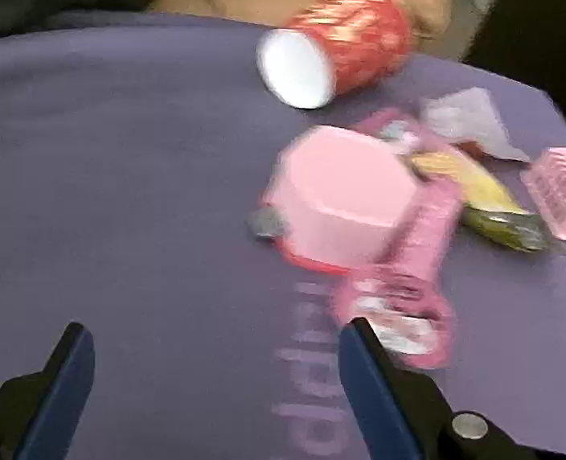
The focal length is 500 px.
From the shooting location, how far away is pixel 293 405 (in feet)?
0.572

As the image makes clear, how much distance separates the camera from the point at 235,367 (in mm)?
178

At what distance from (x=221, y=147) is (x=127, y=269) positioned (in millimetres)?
89

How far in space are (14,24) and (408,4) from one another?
13.42 inches

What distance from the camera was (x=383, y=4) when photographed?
0.280 m

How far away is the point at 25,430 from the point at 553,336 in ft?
0.790

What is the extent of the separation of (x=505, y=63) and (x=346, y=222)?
0.681 metres

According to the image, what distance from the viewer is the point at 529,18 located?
2.151 ft

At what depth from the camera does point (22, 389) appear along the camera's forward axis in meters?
0.081

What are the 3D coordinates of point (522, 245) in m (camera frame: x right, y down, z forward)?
(0.130, 0.009, 0.246)

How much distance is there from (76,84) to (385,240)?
0.623 ft

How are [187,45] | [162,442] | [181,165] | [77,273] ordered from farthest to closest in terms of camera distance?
[187,45], [181,165], [77,273], [162,442]

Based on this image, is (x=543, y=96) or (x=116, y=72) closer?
(x=116, y=72)

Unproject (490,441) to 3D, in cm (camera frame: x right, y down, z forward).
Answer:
(3.7, 3.6, 7.5)

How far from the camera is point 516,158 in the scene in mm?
312

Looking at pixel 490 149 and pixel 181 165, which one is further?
pixel 490 149

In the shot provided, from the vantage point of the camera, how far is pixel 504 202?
25.6 centimetres

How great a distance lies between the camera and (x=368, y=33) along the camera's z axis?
27.0 centimetres

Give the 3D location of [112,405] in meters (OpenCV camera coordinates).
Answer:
(-0.058, 0.062, 0.157)

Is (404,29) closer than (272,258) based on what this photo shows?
No

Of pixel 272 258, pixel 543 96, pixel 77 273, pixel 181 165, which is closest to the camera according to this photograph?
pixel 77 273

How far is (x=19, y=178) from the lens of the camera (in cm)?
20.7

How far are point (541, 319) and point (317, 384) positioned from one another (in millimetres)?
131
